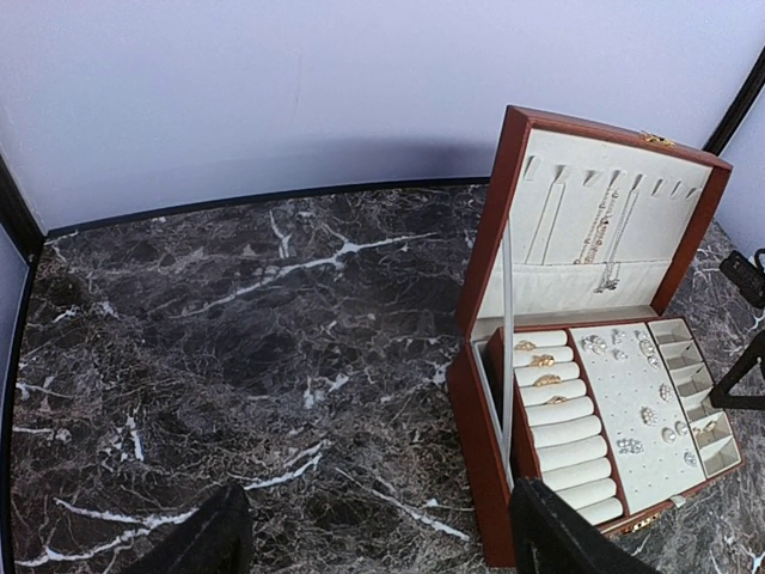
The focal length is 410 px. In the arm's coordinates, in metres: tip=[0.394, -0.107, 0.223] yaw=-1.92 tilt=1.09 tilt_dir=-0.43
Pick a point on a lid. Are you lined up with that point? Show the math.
Lid: pixel (606, 206)
Going straight down, the gripper lands at: (335, 544)
Error right in the picture ≈ 0.182 m
Error up in the picture ≈ 0.201 m
Picture right, in the arm's axes = (cos(yaw), sin(yaw)) = (cos(-1.92), sin(-1.92)) = (-0.342, -0.940)
Picture up, in the arm's axes = (-sin(yaw), cos(yaw)) = (0.940, -0.342)
Move = error right × picture right + error up × picture up = 0.182 × (-0.342, -0.940) + 0.201 × (0.940, -0.342) = (0.127, -0.240) m
New position = tip + move = (0.394, -0.107) + (0.127, -0.240) = (0.521, -0.347) m
Length of the move = √(0.127² + (-0.240)²) = 0.272 m
Lined up (within 0.02 m)? 0.272 ≥ 0.02, so no
